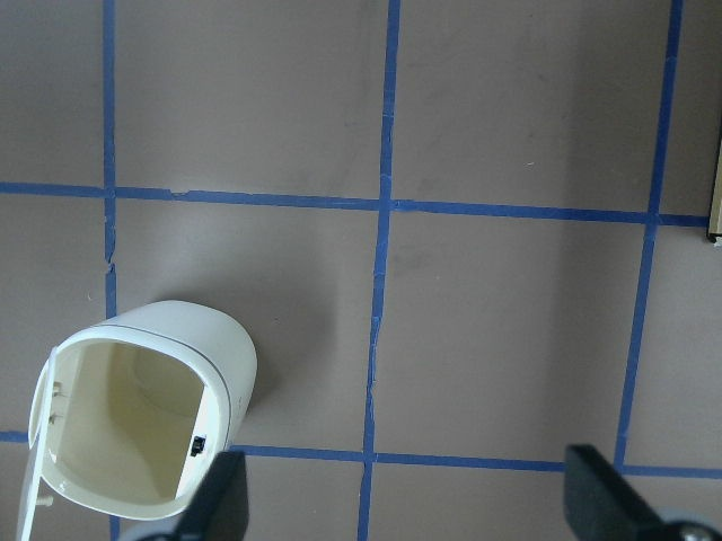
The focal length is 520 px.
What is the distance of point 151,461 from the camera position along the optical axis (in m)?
0.431

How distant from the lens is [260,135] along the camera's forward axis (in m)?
0.452

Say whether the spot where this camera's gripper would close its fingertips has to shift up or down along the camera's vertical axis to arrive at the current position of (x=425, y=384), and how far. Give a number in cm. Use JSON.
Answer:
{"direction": "down", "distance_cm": 4.9}

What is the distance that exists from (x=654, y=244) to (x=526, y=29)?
0.713 ft

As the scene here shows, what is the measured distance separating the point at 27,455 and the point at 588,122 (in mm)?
604

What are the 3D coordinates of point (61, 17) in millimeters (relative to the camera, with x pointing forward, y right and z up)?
(436, -258, 211)

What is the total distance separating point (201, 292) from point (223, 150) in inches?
5.07

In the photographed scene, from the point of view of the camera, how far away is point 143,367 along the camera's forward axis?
482 millimetres

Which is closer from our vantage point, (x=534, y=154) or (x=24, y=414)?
(x=534, y=154)

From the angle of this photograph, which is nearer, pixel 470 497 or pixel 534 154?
pixel 534 154

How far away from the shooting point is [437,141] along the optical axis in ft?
1.478

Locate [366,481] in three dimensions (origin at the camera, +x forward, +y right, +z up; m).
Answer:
(0.499, -0.002, -0.206)

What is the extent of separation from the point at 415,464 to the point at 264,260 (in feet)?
0.786

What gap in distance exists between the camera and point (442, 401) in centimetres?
48.6

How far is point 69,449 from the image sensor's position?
37.2cm

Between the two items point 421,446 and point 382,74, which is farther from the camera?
point 421,446

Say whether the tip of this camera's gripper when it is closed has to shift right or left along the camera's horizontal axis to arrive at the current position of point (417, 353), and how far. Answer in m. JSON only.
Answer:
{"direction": "right", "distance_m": 0.035}

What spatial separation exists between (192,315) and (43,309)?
165 millimetres

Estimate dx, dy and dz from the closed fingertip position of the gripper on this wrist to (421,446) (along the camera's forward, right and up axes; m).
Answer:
(0.333, 0.040, -0.110)

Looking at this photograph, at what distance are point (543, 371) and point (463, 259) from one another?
0.129m

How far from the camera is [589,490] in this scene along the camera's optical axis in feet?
0.423

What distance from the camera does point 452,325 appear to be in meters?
0.475

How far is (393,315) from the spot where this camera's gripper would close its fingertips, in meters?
0.316

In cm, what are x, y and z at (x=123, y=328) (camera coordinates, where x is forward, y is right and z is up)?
(34.6, -16.2, -4.1)

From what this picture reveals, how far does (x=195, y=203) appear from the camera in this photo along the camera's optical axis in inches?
18.17
